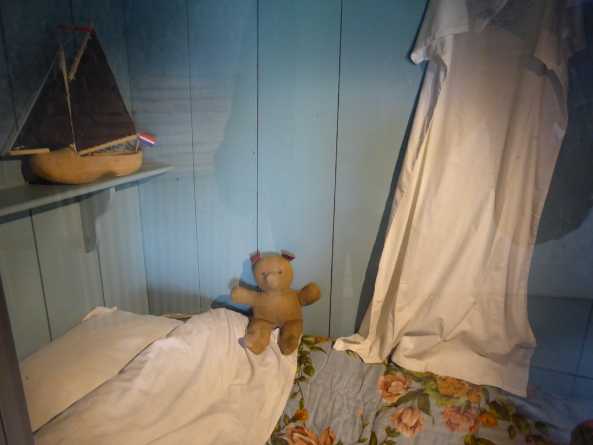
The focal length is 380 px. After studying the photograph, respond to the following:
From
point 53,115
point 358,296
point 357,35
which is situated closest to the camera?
point 53,115

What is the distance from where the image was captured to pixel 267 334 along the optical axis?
1111 millimetres

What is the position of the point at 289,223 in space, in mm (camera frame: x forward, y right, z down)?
(1151, -22, 3)

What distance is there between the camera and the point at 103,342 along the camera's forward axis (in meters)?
0.94

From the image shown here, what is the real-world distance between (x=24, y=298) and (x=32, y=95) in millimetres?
438

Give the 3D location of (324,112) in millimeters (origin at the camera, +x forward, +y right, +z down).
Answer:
(1057, 76, -305)

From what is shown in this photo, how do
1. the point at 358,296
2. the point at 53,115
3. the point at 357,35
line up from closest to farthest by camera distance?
the point at 53,115, the point at 357,35, the point at 358,296

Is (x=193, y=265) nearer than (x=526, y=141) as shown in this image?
No

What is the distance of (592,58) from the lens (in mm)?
822

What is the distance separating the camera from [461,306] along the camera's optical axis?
3.45 feet

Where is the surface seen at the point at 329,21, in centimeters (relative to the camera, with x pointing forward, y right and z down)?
(100, 9, -52)

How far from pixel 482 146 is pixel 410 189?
20 cm

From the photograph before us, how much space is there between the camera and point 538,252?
3.18 ft

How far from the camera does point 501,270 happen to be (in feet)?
3.30

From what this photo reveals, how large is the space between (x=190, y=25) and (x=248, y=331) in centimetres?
85

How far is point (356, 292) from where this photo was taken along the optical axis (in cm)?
119

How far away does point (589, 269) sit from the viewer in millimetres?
918

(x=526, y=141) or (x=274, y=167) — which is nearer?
(x=526, y=141)

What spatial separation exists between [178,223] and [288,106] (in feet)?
1.58

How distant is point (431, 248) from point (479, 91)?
41 centimetres

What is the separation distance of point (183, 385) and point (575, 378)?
97cm

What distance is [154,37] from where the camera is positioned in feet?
3.34

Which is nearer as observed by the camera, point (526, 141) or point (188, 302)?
point (526, 141)
